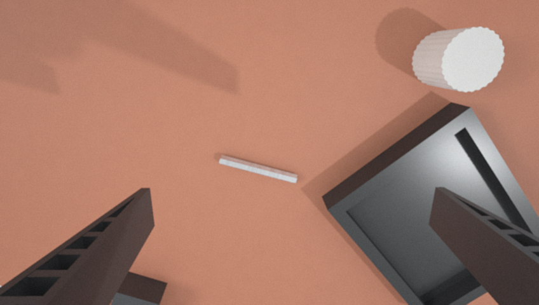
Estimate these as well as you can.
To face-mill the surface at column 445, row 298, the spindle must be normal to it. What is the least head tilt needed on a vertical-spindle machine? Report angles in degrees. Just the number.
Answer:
90
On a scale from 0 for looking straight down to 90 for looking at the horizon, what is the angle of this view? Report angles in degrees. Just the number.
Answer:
18
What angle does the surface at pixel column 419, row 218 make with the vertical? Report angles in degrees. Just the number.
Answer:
90
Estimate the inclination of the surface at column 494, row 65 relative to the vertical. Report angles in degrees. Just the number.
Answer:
90
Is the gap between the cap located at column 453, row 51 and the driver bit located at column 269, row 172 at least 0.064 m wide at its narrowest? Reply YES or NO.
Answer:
YES.
